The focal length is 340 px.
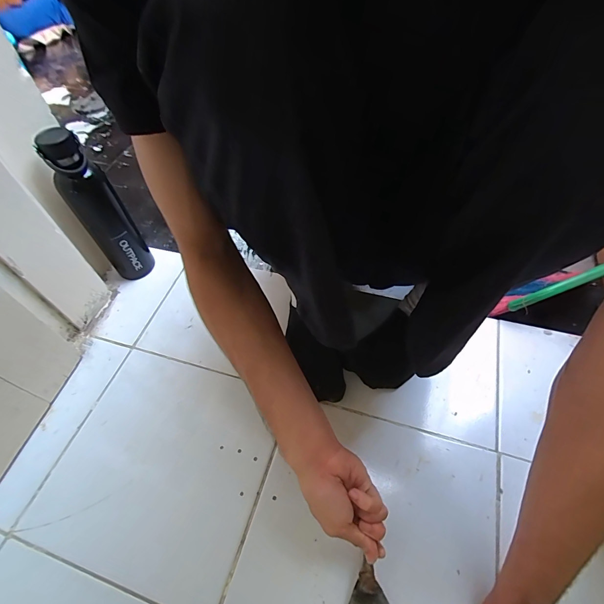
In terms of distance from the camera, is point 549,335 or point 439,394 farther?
point 549,335

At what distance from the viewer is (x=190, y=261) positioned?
1.215 ft

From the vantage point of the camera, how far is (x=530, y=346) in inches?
21.94

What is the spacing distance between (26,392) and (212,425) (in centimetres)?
27.4

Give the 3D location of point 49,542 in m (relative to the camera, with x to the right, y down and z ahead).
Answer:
(-0.329, 0.313, 0.401)

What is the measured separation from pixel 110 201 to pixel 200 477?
462 millimetres

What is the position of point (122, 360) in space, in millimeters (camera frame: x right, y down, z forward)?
(-310, 104, 561)

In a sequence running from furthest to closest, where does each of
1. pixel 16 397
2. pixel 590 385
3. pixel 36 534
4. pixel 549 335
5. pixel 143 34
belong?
pixel 549 335 → pixel 16 397 → pixel 36 534 → pixel 590 385 → pixel 143 34

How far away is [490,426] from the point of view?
0.480 m

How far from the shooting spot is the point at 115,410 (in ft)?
1.674

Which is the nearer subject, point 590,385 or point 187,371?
point 590,385

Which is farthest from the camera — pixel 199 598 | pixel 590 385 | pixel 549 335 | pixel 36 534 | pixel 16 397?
pixel 549 335

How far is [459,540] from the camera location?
0.396 meters

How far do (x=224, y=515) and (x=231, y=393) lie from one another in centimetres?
16.8

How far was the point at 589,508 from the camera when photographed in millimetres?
254

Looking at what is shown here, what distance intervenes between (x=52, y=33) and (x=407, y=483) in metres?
2.204

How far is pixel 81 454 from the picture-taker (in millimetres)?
469

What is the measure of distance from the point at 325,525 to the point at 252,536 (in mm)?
138

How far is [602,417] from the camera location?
23.4 centimetres

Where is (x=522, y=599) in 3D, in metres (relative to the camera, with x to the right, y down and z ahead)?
(0.206, 0.280, 0.298)

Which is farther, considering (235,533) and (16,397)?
(16,397)

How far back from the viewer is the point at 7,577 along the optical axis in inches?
14.84

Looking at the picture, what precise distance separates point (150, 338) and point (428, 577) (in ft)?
1.762
